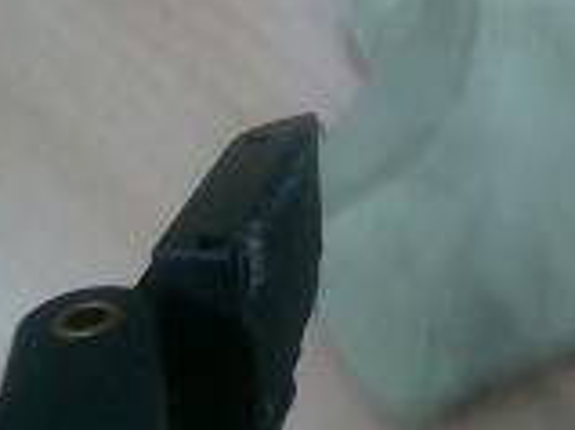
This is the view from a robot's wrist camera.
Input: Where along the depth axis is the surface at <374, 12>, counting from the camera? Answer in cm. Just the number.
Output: 18.1
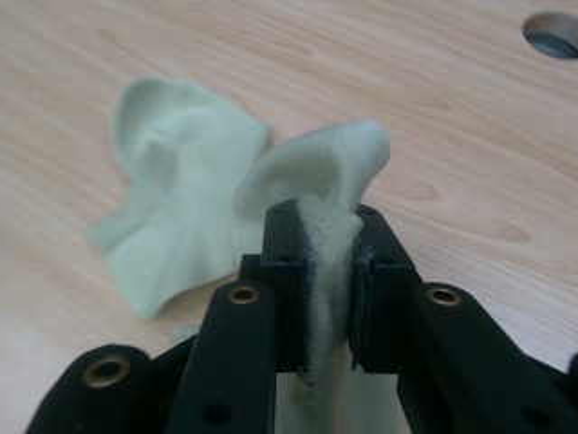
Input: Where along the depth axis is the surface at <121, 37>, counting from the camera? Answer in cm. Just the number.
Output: 27.9
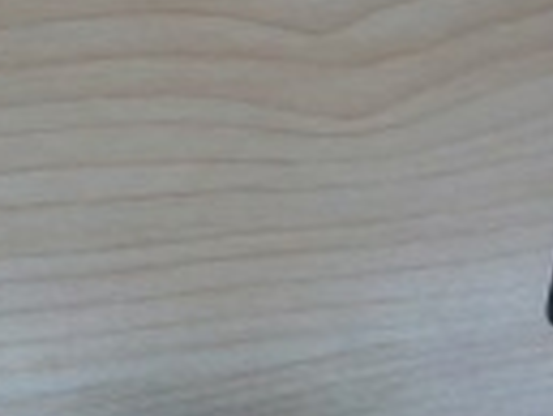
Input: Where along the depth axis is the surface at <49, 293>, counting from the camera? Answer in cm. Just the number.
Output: 14.7
